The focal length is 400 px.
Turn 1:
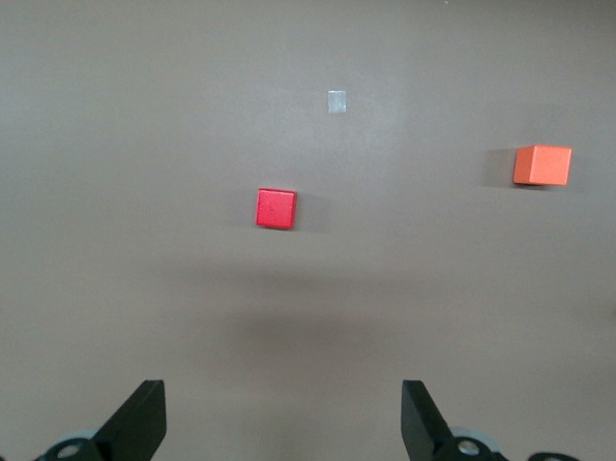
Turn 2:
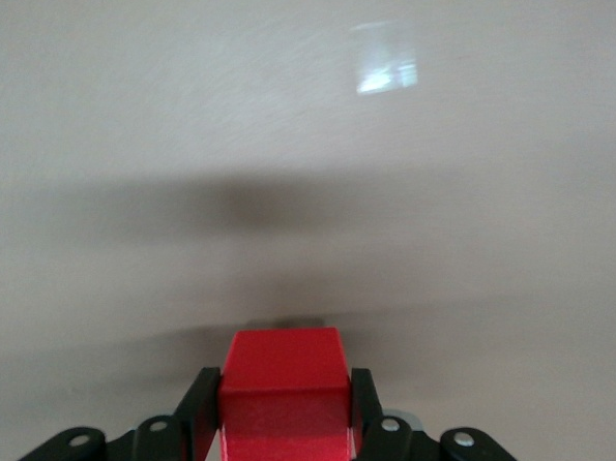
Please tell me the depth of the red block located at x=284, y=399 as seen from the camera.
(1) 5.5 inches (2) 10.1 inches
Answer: 1
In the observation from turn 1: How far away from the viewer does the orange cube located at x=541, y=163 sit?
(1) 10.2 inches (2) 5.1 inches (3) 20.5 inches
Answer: 3
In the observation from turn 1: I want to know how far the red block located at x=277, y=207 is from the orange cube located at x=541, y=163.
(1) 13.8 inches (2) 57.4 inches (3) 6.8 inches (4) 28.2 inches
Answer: 1
